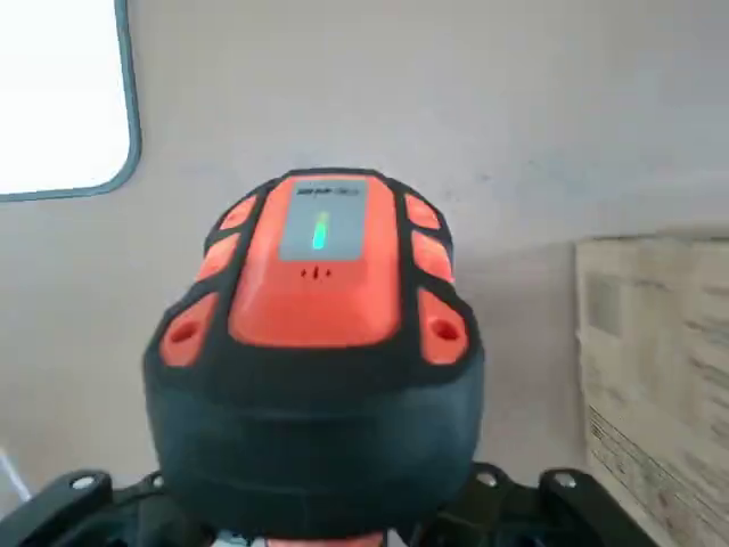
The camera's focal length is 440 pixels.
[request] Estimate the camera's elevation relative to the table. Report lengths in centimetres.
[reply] 37.3
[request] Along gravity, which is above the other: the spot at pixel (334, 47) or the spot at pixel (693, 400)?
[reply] spot at pixel (693, 400)
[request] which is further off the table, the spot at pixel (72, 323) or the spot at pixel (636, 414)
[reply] spot at pixel (636, 414)
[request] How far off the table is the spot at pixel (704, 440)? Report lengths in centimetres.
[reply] 15.2
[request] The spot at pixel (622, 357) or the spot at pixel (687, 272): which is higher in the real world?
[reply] spot at pixel (687, 272)
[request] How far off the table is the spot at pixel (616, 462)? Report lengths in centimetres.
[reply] 6.0
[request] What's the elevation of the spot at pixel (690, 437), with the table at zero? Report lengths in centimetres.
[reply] 14.1
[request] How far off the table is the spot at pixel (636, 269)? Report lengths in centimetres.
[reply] 9.5
